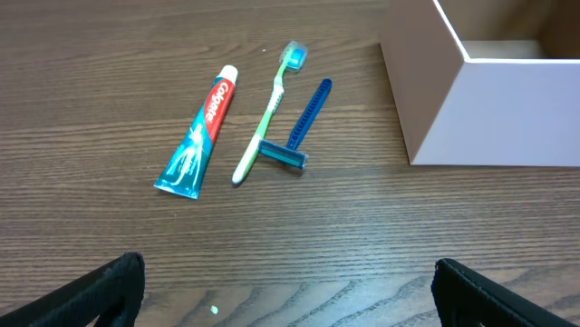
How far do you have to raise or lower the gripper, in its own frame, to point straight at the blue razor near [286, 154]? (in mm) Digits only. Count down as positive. 27
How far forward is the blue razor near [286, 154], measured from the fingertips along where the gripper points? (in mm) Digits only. 148
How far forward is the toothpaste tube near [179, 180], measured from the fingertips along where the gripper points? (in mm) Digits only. 133
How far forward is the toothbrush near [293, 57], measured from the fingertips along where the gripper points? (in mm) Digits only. 274
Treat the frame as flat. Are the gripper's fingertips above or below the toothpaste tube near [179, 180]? Below.
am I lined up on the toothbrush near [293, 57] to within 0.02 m No.
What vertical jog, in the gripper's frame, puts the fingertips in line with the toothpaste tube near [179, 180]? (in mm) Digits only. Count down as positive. 42
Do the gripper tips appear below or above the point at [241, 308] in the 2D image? Above.
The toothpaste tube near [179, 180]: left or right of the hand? left
